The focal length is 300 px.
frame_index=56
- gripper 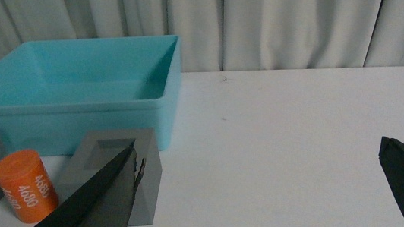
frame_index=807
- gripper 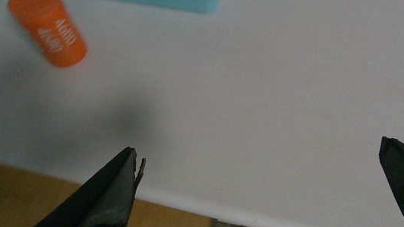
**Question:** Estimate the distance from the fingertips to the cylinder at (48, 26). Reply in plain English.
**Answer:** The Euclidean distance from the gripper fingertips to the cylinder at (48, 26) is 26.5cm.

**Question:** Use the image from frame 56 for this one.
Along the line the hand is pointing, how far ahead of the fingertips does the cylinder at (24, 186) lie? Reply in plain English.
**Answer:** In the gripper's forward direction, the gap from the tips to the cylinder at (24, 186) measures 15.8cm.

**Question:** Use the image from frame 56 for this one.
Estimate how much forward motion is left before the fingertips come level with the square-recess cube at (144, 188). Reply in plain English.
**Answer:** For the fingertips to be even with the square-recess cube at (144, 188), the arm must advance 15.4cm.

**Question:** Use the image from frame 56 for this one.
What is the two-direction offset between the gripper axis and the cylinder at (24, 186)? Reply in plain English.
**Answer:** For a straight-on approach to the cylinder at (24, 186), shift the end effector 23.2cm to the left and 20.3cm down.

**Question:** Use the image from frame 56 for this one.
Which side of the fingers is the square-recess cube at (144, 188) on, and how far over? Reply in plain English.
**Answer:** The off-center distance of the square-recess cube at (144, 188) from the gripper centerline is 9.5cm to the left.

